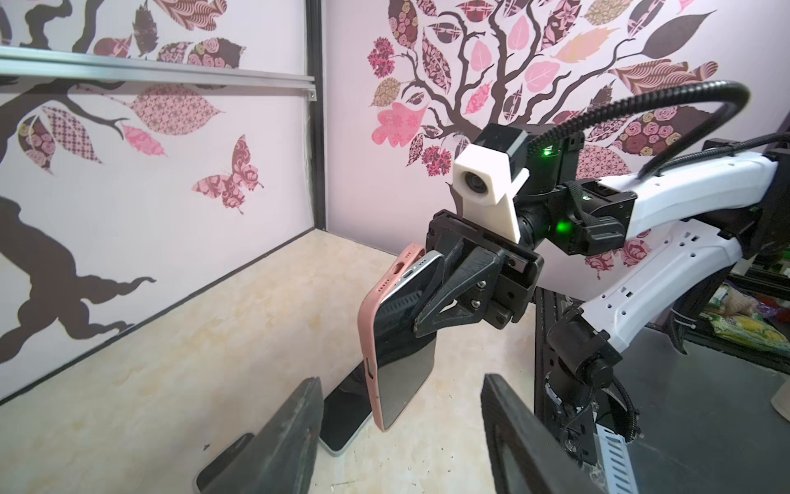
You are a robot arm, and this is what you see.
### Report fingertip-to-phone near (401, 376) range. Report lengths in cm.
About 12.4 centimeters

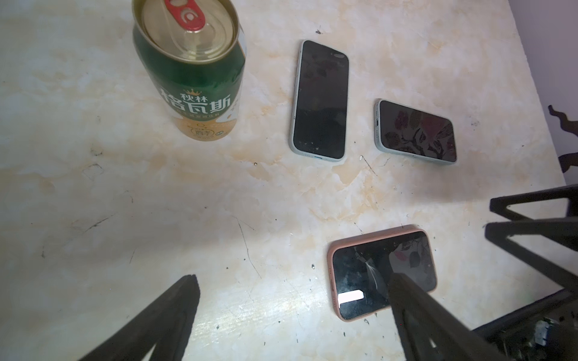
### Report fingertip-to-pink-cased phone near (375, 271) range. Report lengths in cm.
About 18.8 centimeters

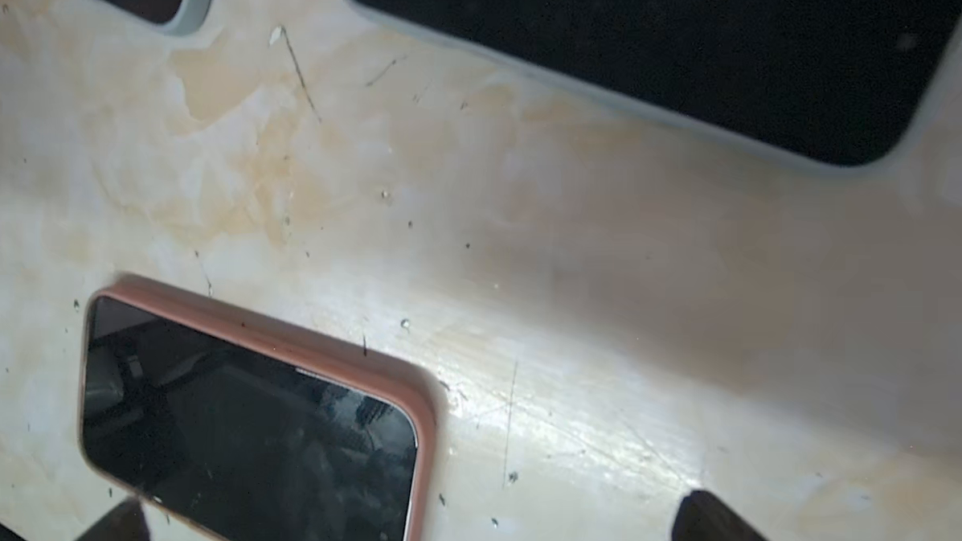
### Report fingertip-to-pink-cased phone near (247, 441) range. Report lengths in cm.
About 11.6 centimeters

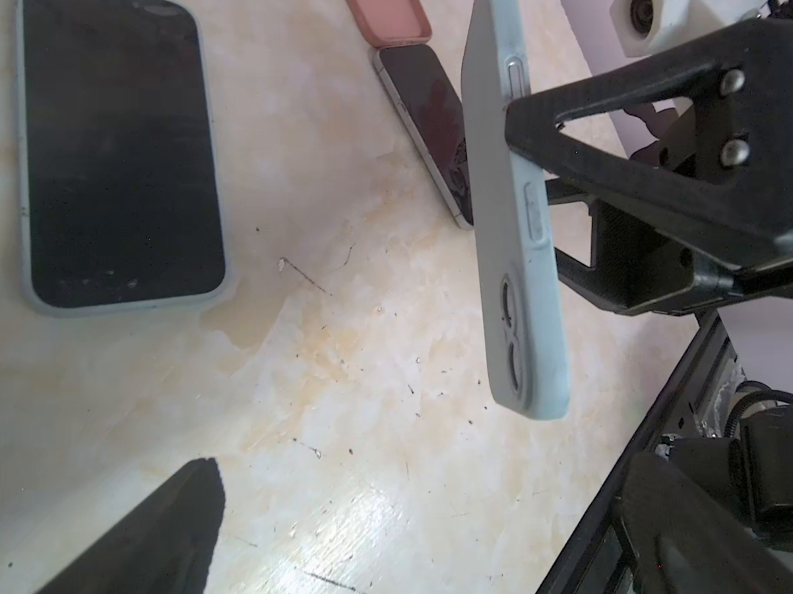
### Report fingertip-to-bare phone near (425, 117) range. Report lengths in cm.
About 28.2 centimeters

